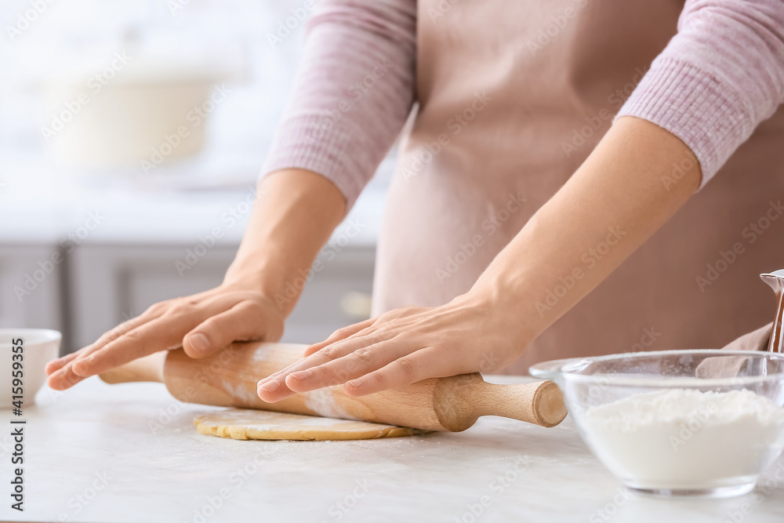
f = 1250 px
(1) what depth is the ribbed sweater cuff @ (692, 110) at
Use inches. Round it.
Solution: 37 inches.
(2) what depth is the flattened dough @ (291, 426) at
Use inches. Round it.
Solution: 36 inches.
